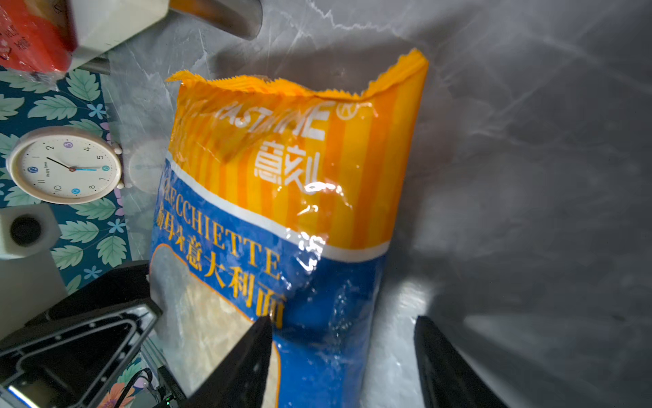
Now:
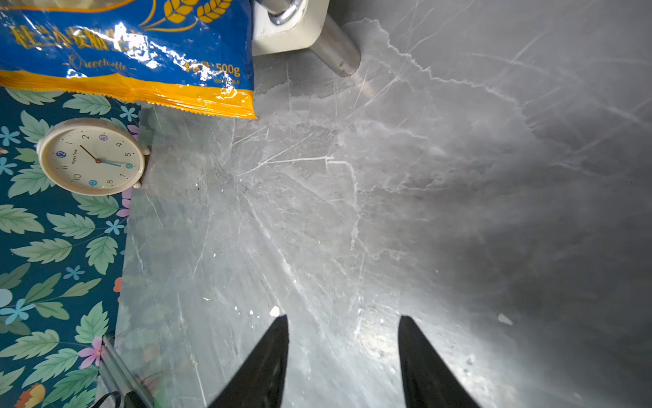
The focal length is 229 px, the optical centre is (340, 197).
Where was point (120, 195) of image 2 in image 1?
[113, 195]
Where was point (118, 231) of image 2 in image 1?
[122, 229]
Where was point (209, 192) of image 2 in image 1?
hidden
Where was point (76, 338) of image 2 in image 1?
hidden
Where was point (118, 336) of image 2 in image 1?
hidden
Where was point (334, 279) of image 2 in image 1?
hidden
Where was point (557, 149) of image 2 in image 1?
[475, 106]
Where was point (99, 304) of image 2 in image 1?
hidden
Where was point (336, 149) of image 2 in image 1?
hidden
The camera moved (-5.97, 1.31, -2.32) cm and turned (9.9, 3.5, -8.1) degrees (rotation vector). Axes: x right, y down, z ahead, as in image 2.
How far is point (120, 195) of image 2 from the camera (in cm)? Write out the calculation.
Match in image 1: (113, 195)
Lens distortion: small
Without the rotation = (113, 195) rotated by (-9.9, -3.5, 8.1) degrees = (83, 201)
Disparity in x = 83 − 120 = -37 px
Pixels from centre = 83 − 340 = -257 px
Depth = (focal length × move right − pixels from centre × move ahead) / disparity = (229 × (-5.97) − (-257) × (-2.32)) / (-37) = (-1367.13 − 596.24) / (-37) = -1963.37 / (-37) = 53.1 cm
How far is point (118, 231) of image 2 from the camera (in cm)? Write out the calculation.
Match in image 1: (122, 229)
Lens distortion: small
Without the rotation = (122, 229) rotated by (-9.9, -3.5, 8.1) degrees = (81, 238)
Disparity in x = 81 − 118 = -37 px
Pixels from centre = 81 − 340 = -259 px
Depth = (focal length × move right − pixels from centre × move ahead) / disparity = (229 × (-5.97) − (-259) × (-2.32)) / (-37) = (-1367.13 − 600.88) / (-37) = -1968.01 / (-37) = 53.2 cm
